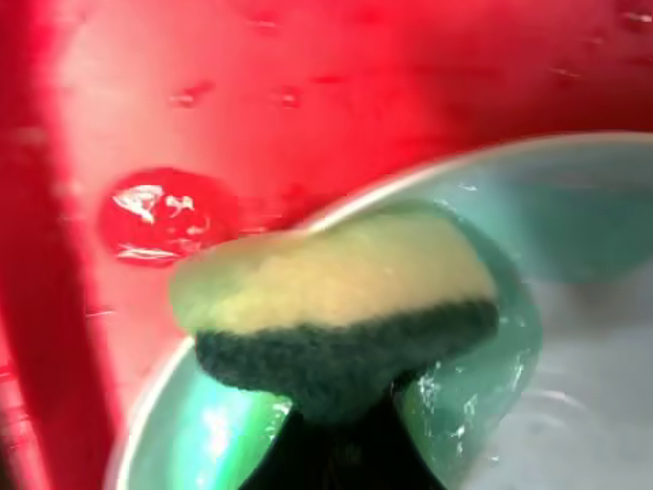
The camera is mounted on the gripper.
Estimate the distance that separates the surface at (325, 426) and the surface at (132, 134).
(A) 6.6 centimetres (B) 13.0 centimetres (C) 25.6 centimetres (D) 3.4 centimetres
(A) 6.6 centimetres
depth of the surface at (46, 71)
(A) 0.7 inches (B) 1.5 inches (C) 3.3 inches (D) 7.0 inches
(C) 3.3 inches
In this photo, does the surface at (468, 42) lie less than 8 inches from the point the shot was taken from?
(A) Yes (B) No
(A) Yes
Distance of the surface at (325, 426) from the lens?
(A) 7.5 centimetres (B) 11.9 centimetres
(A) 7.5 centimetres
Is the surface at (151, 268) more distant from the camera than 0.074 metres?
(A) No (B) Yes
(B) Yes
